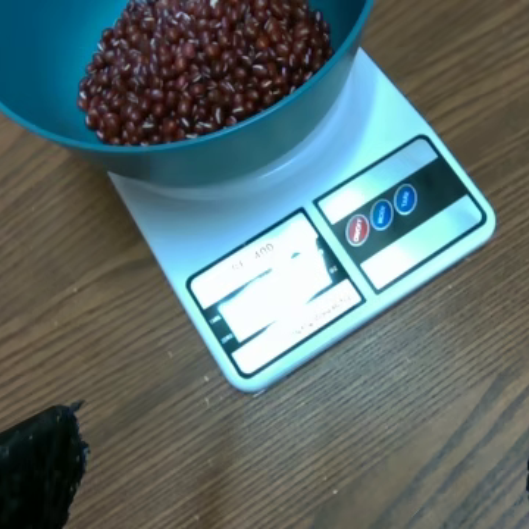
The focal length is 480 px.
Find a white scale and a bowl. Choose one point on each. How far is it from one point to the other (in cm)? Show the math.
White scale: pixel (293, 249), depth ≈ 23.1 cm
Bowl: pixel (25, 38), depth ≈ 21.1 cm
Offset across the image ≈ 15.1 cm
Depth offset = 23.1 - 21.1 = 2.0 cm
Total distance = √(offset across the image² + depth offset²) = √(15.1² + 2.0²) = 15.2 cm
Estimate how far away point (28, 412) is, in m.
0.234
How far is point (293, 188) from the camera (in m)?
0.238
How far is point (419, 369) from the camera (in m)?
0.229
